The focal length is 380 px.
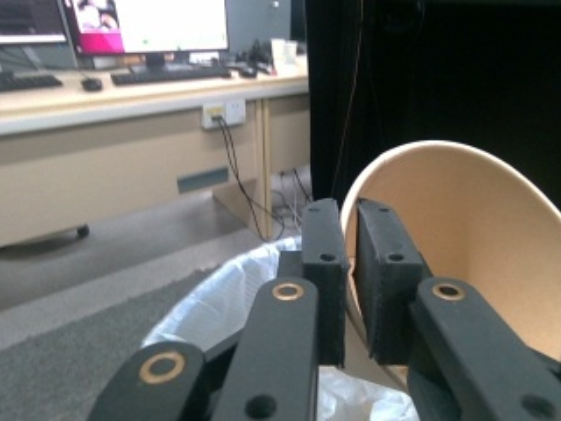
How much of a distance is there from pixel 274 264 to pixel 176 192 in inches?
51.20

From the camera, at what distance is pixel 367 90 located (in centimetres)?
130.8

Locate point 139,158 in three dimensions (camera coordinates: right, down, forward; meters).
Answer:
(-0.491, -0.181, 1.368)

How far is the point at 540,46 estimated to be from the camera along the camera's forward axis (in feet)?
2.886

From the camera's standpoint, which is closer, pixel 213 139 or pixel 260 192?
pixel 213 139

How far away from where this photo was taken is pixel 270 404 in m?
0.049

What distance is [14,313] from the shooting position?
1.449m

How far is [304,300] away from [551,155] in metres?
1.118

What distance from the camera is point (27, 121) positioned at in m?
1.126

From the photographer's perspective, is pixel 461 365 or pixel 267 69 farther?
pixel 267 69

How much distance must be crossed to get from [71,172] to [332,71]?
92.4 cm

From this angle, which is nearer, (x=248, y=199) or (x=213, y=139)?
(x=213, y=139)

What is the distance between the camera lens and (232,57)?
5.756 feet

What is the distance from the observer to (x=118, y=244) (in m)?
1.825

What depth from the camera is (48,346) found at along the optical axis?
130.6 centimetres

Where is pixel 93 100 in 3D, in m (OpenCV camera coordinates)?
(-0.578, -0.341, 1.222)

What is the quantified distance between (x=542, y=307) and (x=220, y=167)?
1463 millimetres
